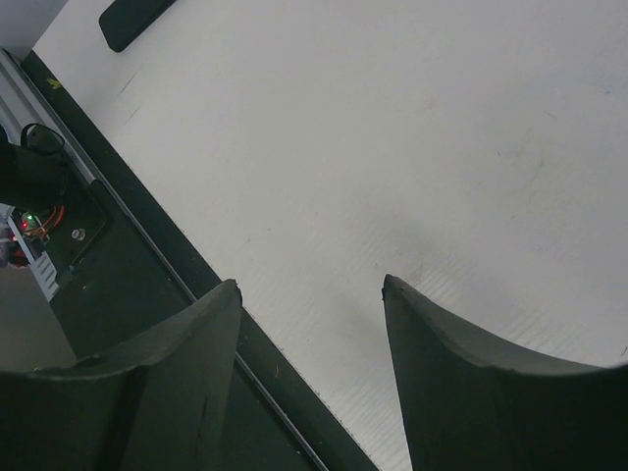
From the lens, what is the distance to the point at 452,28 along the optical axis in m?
0.310

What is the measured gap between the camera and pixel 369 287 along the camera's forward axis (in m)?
0.291

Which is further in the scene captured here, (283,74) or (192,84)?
(192,84)

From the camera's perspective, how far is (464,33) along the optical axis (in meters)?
0.306

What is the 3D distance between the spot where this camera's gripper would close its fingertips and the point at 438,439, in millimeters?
75

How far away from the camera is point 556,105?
26.9 centimetres

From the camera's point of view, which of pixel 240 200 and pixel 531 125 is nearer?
pixel 531 125

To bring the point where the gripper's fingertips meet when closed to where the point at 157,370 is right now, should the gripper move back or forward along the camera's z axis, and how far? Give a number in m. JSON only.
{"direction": "back", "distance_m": 0.077}

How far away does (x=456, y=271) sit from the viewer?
27.1cm

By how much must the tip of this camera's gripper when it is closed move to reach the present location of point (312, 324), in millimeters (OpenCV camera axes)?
(-1, 48, 152)

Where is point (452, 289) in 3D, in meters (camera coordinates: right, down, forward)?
(0.097, 0.035, 0.269)

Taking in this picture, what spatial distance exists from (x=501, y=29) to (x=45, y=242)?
0.500 m

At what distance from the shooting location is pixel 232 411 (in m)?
0.307

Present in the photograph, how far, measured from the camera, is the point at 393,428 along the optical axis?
0.867ft

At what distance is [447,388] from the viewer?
78 mm

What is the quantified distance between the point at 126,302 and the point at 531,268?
34.9 centimetres

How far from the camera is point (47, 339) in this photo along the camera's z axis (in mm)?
398

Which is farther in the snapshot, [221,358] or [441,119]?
[441,119]

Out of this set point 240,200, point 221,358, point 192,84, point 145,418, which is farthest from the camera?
point 192,84

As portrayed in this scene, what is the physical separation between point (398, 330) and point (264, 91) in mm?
308

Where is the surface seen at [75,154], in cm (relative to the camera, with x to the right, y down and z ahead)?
(-28.4, -10.2, 44.8)

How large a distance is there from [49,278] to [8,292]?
70mm

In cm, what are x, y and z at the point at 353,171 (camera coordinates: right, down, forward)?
(3.2, -5.7, 31.6)

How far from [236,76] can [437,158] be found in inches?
8.69

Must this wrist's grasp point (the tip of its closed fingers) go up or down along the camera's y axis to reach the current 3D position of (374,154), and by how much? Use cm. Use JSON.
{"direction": "up", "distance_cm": 8.8}

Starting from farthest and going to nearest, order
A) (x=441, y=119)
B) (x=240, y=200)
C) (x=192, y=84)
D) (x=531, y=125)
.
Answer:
(x=192, y=84) > (x=240, y=200) > (x=441, y=119) > (x=531, y=125)

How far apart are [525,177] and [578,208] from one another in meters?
0.039
